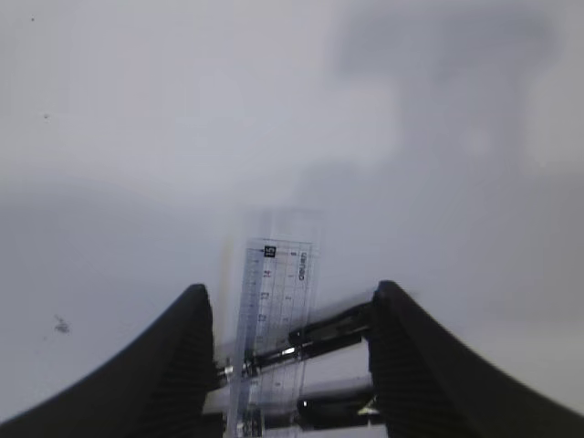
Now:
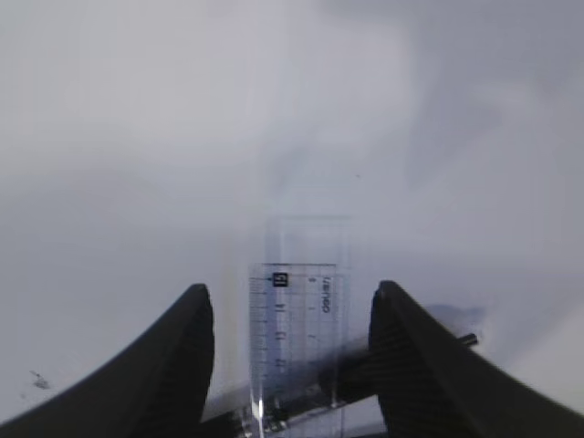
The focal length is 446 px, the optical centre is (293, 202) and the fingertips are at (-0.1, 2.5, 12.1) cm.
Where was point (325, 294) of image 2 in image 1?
[302, 265]
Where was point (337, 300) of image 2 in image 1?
[310, 271]
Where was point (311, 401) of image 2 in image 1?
[283, 355]
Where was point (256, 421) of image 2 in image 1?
[237, 367]
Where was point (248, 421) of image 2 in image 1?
[230, 367]
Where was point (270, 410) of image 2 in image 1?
[249, 358]
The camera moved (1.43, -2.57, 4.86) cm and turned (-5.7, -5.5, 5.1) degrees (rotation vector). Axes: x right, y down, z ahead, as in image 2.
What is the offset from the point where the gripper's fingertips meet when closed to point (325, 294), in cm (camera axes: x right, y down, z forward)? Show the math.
Same point in image 1: (302, 265)
Lens distortion: small
With the camera's turn undone = (302, 265) rotated by (5.7, 5.5, -5.1) degrees = (348, 218)
Parallax in y = 218 - 294 = -76 px
Pixels from centre = 218 - 202 = 16 px
Depth = (focal length · move down - pixels from centre · move ahead) / parallax = (446 · (-2.57) - 16 · 4.86) / (-76) = (-1146.22 - 77.76) / (-76) = -1223.98 / (-76) = 16.1 cm
Right of the camera = (x - centre x) · depth / focal length = (325 - 293) · 16.1 / 446 = 1.2 cm
Down from the camera = (y - centre y) · depth / focal length = (294 - 202) · 16.1 / 446 = 3.3 cm
From the fingertips = (right, down, depth) - fingertips = (1.2, 3.3, 16.1) - (-0.1, 2.5, 12.1) = (1.3, 0.8, 4.0) cm
Would the fingertips close on that exact spot? no
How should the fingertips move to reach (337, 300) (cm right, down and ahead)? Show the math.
Same point in image 1: (310, 271)
Lens distortion: small
With the camera's turn undone = (310, 271) rotated by (5.7, 5.5, -5.1) degrees = (357, 223)
Parallax in y = 223 - 300 = -77 px
Pixels from centre = 223 - 202 = 21 px
Depth = (focal length · move down - pixels from centre · move ahead) / parallax = (446 · (-2.57) - 21 · 4.86) / (-77) = (-1146.22 - 102.06) / (-77) = -1248.28 / (-77) = 16.2 cm
Right of the camera = (x - centre x) · depth / focal length = (337 - 293) · 16.2 / 446 = 1.6 cm
Down from the camera = (y - centre y) · depth / focal length = (300 - 202) · 16.2 / 446 = 3.6 cm
From the fingertips = (right, down, depth) - fingertips = (1.6, 3.6, 16.2) - (-0.1, 2.5, 12.1) = (1.7, 1.1, 4.1) cm
Would the fingertips close on that exact spot? no
